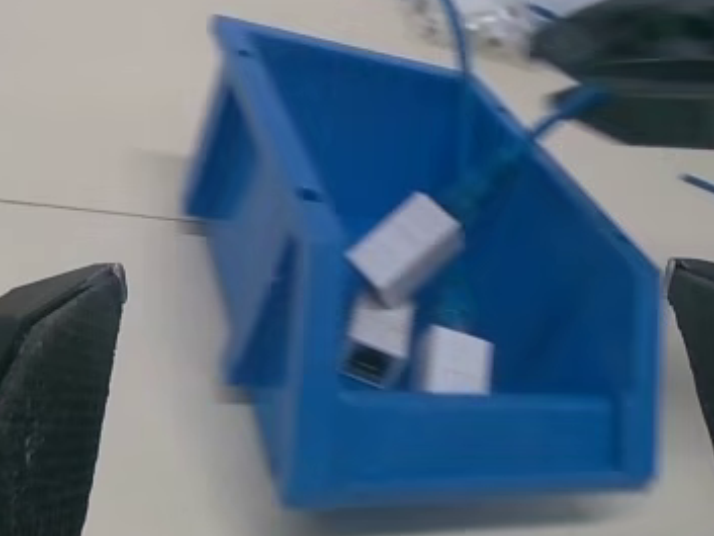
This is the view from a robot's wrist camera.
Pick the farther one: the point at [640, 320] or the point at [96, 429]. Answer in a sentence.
That's the point at [640, 320].

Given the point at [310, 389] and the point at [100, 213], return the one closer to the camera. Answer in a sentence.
The point at [310, 389] sits closer.

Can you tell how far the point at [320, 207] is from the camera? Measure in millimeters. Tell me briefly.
Somewhere near 220 millimeters.

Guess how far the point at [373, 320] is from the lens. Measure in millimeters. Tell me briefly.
Depth: 269 millimeters.

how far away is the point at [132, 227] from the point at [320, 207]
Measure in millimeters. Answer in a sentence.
I'd say 117 millimeters.

